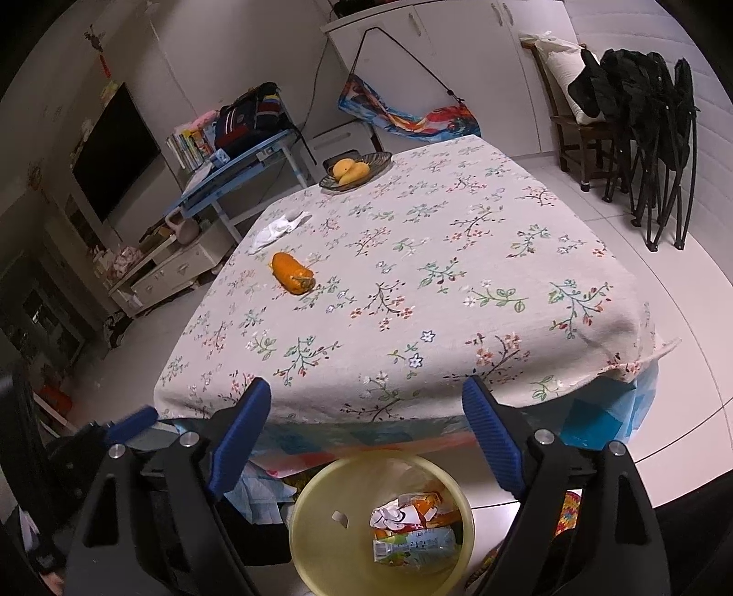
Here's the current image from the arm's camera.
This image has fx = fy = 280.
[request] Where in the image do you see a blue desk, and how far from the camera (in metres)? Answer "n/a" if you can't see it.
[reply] column 238, row 161, 0.992 m
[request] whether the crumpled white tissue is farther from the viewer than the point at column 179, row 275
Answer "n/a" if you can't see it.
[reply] No
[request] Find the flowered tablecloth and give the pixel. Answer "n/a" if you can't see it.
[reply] column 435, row 275
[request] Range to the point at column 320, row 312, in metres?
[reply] 0.248 m
